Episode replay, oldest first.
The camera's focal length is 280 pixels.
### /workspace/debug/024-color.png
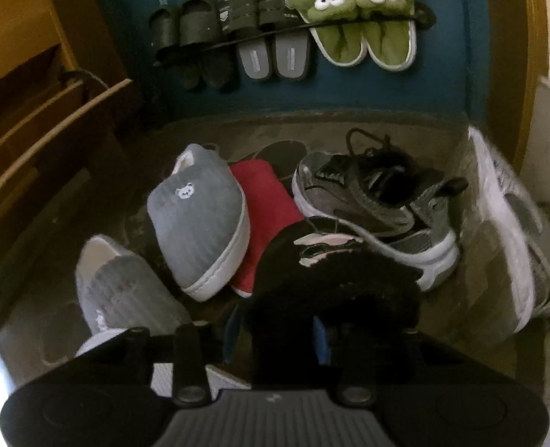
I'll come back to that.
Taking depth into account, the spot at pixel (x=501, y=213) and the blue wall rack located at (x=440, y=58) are 415 millimetres apart.
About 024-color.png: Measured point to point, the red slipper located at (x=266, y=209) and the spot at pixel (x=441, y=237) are 197 millimetres apart.
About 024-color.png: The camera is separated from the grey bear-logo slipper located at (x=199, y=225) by 278 millimetres.
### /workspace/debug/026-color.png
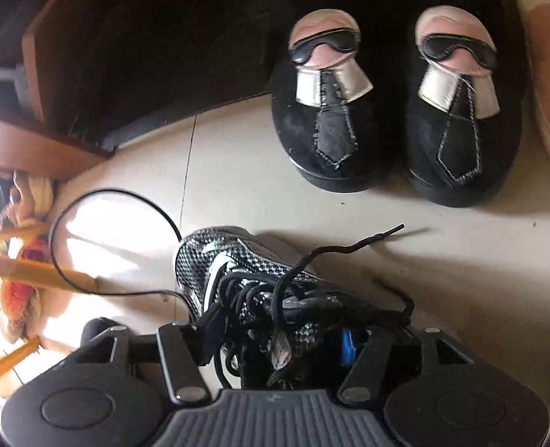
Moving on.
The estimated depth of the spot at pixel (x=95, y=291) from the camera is 360 millimetres.
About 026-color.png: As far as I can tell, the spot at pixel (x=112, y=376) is 54 millimetres from the camera.
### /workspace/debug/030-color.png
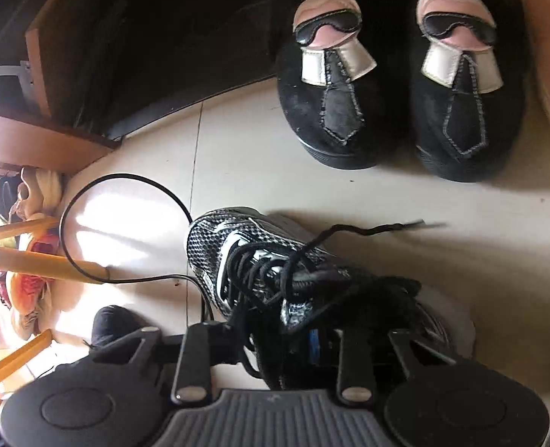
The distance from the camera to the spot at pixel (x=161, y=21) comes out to 401 millimetres.
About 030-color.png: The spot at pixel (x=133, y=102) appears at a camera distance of 389 millimetres.
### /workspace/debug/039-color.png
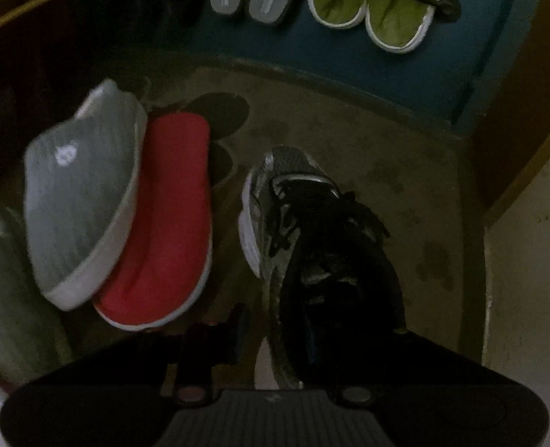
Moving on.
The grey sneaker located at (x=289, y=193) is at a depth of 173 millimetres.
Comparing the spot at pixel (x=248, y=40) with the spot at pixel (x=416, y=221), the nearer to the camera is the spot at pixel (x=416, y=221).
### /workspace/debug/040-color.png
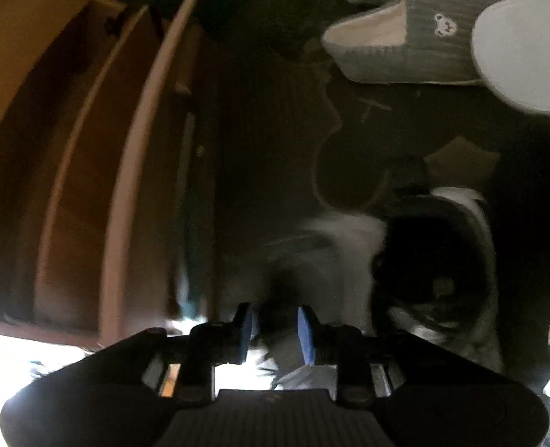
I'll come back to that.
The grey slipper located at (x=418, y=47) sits 201 millimetres from the camera.
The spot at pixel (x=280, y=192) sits 394 millimetres from the camera.
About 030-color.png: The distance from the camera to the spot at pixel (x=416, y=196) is 186 millimetres.
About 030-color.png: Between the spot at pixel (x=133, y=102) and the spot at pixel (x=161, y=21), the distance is 189 millimetres.
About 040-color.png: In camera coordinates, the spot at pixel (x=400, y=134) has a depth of 270 millimetres.
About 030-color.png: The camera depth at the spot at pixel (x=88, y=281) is 347 millimetres.
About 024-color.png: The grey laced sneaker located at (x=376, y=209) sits 235 millimetres from the camera.
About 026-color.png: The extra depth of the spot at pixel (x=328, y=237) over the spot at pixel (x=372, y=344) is 144 millimetres.
